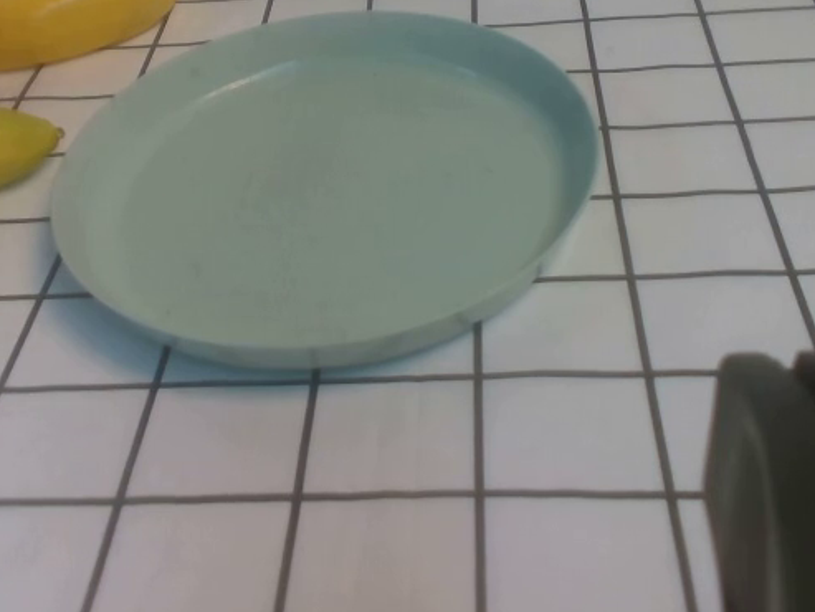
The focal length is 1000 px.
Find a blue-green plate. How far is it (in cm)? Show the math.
Position in the image: (323, 182)
Opposite edges: (52, 208), (595, 174)
Size in pixels = sqrt((595 - 52)**2 + (208 - 174)**2) = 544 px
Physical size ~ 18.7 cm
Distance from the camera = focal length * physical size / size in pixels = 1000 * 18.7 / 544 = 34.4 cm
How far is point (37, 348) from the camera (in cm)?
32.5
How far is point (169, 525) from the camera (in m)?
0.269
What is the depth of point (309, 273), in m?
0.336
